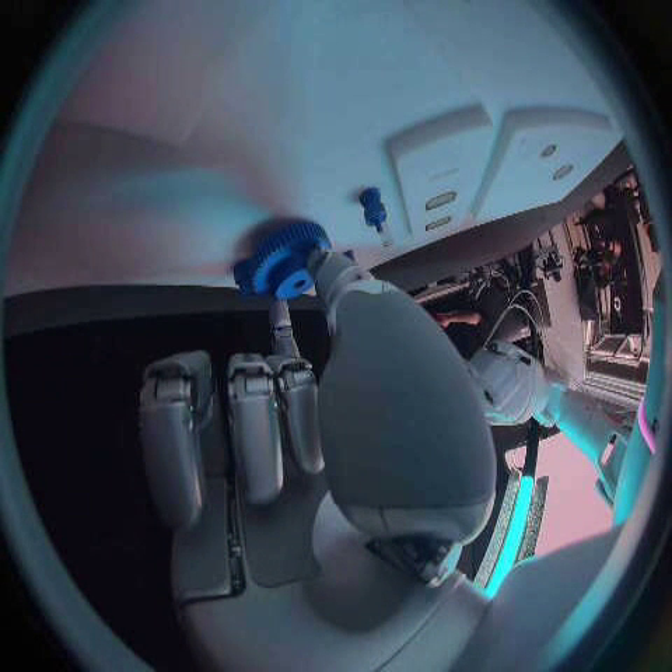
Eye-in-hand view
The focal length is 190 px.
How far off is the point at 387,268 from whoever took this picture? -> ~10.6 in.
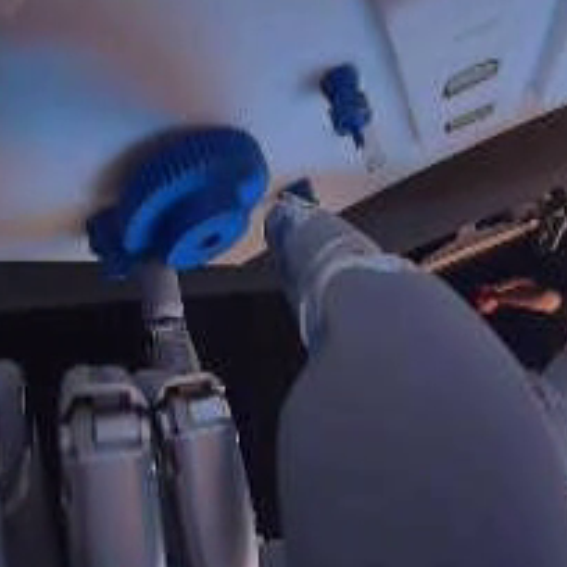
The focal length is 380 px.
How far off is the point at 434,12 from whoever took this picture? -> ~3.5 in.
